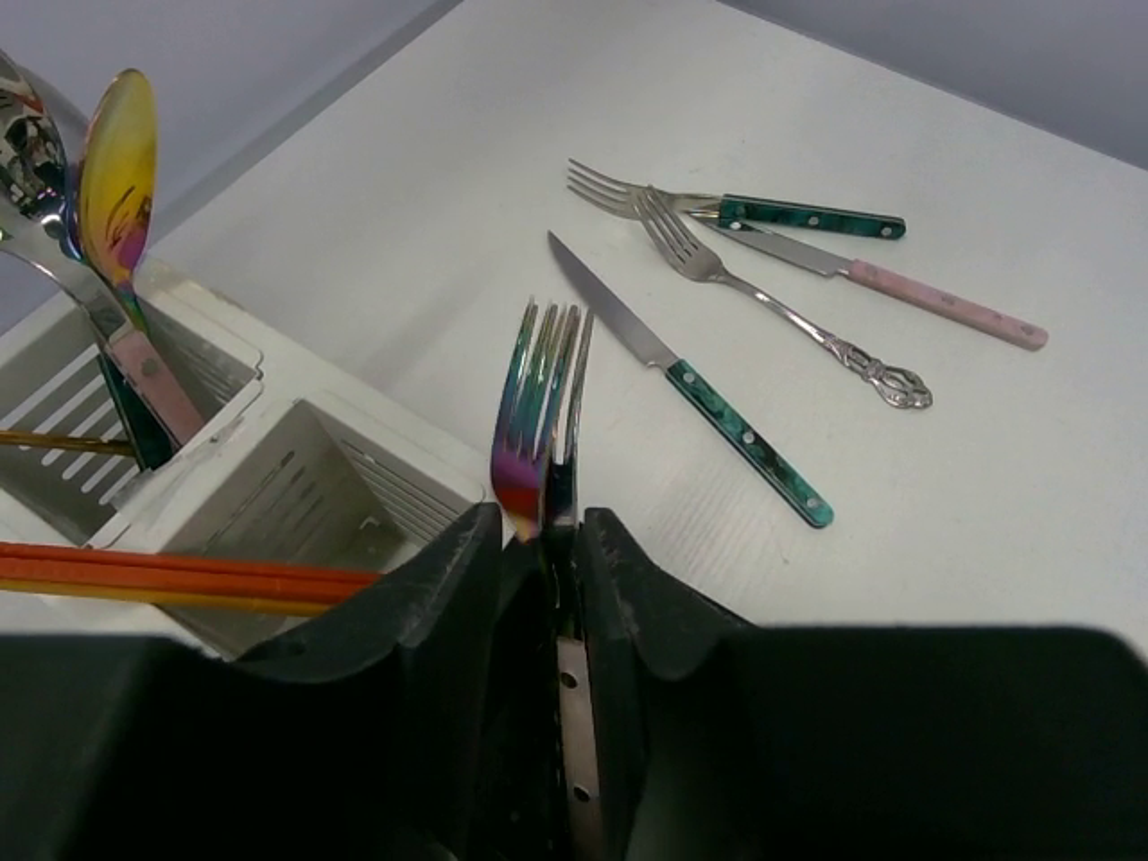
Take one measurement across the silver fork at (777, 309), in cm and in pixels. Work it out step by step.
Actual size ≈ 20.2 cm
Endpoints: (636, 209), (917, 408)
Size in the image = √((917 - 636)² + (408 - 209)²) = 344 px
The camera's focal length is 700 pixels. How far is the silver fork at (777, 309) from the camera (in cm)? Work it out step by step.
Distance = focal length · actual size / size in the image = 700 · 20.2 / 344 = 41.1 cm
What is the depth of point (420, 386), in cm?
37.8
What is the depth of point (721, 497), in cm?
35.1
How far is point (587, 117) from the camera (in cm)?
47.8
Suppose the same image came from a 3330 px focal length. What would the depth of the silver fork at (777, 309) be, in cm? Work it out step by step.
Distance = focal length · actual size / size in the image = 3330 · 20.2 / 344 = 195.5 cm
